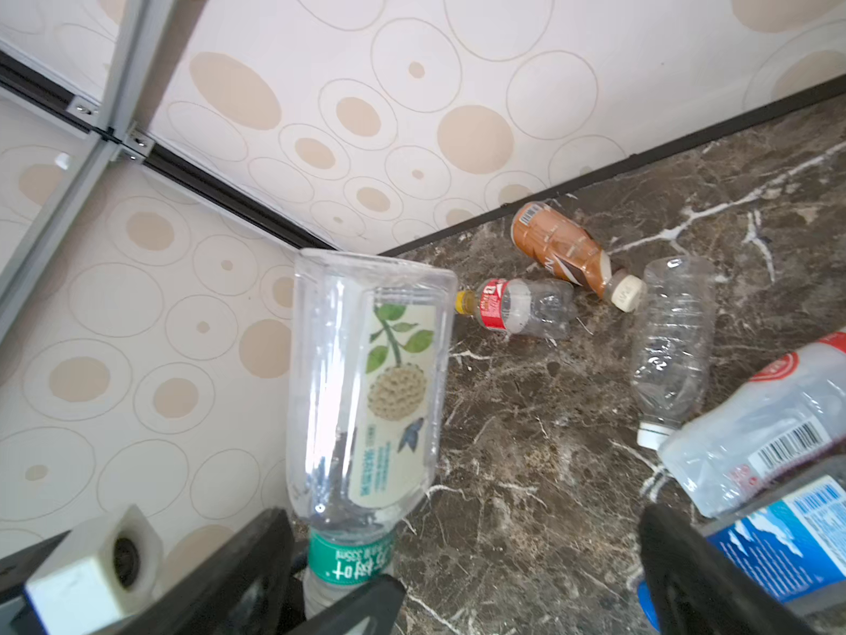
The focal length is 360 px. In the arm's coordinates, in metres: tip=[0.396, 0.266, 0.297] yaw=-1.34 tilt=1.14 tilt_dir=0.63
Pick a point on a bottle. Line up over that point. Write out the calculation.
Bottle: at (808, 399)
Where the gripper would land: (691, 534)
Gap right in the image ≈ 0.095 m
Gap up in the image ≈ 0.068 m
Image right, in the arm's axes = (cos(yaw), sin(yaw)) = (cos(-1.34), sin(-1.34)) = (0.229, -0.973)
Image up, in the arm's axes = (-sin(yaw), cos(yaw)) = (0.973, 0.229)
Move = gap right × image right + gap up × image up = 0.095 × (0.229, -0.973) + 0.068 × (0.973, 0.229) = (0.088, -0.077) m
New position = tip + move = (0.396, 0.266) + (0.088, -0.077) = (0.484, 0.189) m
Length of the move = √(0.088² + (-0.077)²) = 0.117 m
Lined up before the move (within 0.02 m)? 0.117 ≥ 0.02, so no
